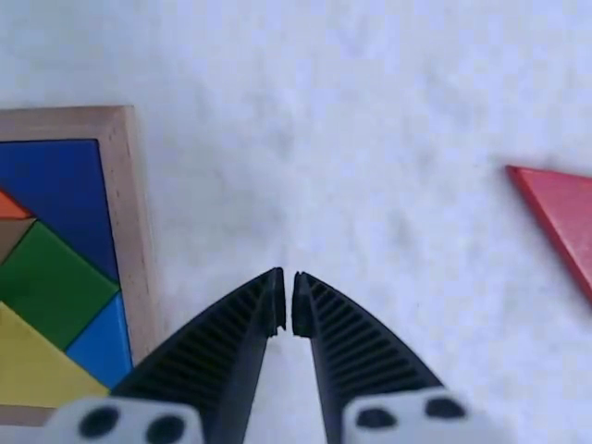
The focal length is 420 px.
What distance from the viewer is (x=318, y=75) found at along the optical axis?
128 millimetres

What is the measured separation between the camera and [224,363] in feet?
0.298

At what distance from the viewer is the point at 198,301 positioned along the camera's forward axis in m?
0.152

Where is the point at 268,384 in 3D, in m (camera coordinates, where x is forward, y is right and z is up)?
(0.160, -0.014, -0.062)

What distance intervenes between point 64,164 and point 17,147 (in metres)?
0.016

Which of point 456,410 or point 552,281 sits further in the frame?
point 552,281

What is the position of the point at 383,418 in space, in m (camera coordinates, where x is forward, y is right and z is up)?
(0.075, 0.014, -0.035)

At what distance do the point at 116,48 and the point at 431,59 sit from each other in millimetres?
97

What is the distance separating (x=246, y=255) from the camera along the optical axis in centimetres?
14.6

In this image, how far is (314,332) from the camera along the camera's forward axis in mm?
104

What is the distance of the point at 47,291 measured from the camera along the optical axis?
0.145 metres

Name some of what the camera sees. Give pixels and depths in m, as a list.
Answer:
- red triangle (560,213): 0.129 m

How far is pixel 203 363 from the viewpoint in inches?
3.56

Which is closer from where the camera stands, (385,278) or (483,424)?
(483,424)

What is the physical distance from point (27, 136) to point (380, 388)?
129mm

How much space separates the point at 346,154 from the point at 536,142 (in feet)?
0.190

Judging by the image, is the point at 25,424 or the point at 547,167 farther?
the point at 25,424

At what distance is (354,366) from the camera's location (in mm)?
90
